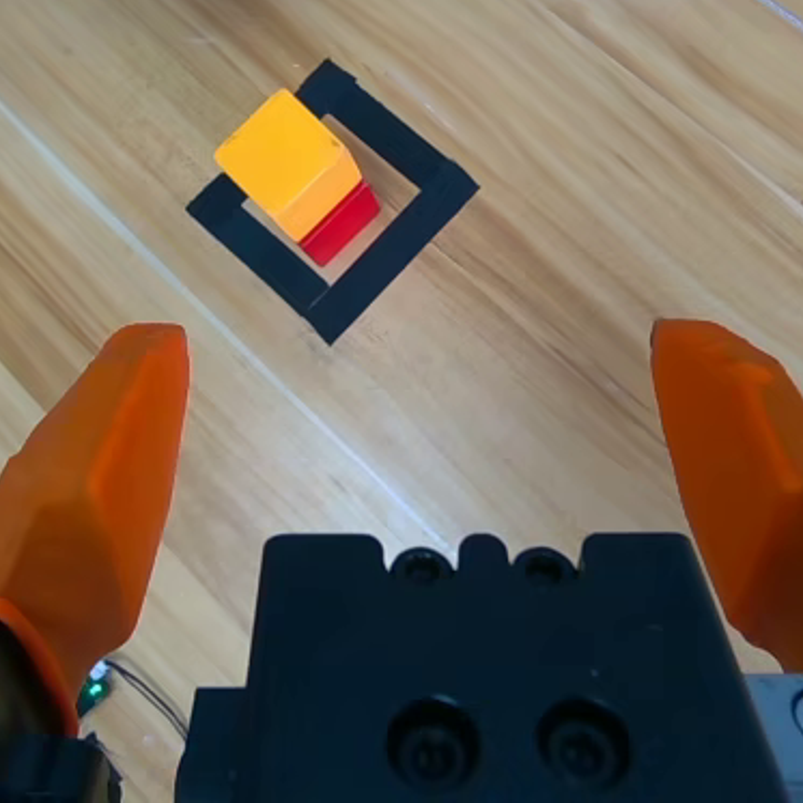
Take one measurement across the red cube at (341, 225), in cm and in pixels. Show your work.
Actual size ≈ 4.1 cm
Edges: (309, 255), (375, 194)
Size in pixels = √((375 − 309)² + (255 − 194)²) = 90 px
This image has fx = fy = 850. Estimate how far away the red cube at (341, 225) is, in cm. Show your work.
Distance = focal length × actual size ÷ size in pixels = 850 × 4.1 ÷ 90 = 38.7 cm
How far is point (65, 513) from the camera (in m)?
0.097
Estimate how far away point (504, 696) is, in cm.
6.9
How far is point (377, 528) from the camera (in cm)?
37.5
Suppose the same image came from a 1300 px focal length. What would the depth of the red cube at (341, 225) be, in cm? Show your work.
Distance = focal length × actual size ÷ size in pixels = 1300 × 4.1 ÷ 90 = 59.2 cm
